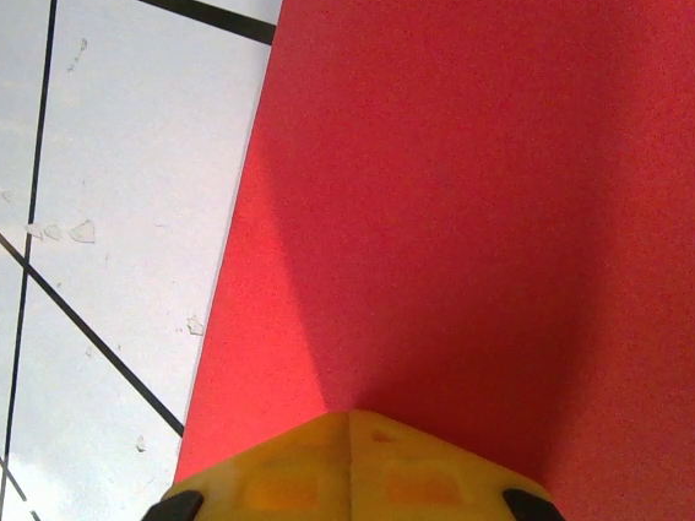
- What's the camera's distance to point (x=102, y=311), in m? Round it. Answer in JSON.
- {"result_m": 0.15}
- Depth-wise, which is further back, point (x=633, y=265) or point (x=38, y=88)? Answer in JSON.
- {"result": "point (x=38, y=88)"}
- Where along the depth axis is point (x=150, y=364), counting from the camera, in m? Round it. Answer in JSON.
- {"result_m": 0.13}
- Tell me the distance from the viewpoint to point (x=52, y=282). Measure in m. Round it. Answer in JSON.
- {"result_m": 0.16}
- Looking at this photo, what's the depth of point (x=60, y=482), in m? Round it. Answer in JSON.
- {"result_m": 0.18}
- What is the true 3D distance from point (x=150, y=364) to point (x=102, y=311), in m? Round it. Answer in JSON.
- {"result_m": 0.03}
